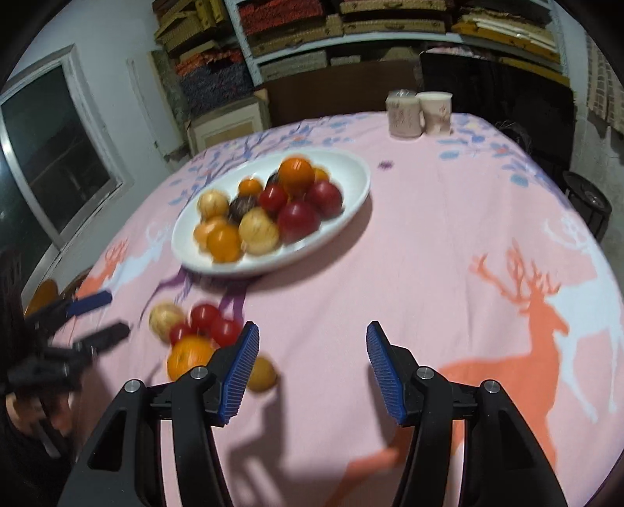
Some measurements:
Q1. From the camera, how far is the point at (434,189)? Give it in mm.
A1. I'd say 264 mm.

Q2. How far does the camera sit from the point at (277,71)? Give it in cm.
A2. It's about 104.9 cm away.

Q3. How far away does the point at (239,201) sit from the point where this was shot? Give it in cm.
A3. 26.5 cm.

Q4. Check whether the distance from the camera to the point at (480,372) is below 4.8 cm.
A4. Nope.

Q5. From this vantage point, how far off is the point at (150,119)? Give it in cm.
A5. The depth is 107.7 cm.

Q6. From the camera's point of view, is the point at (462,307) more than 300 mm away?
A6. Nope.

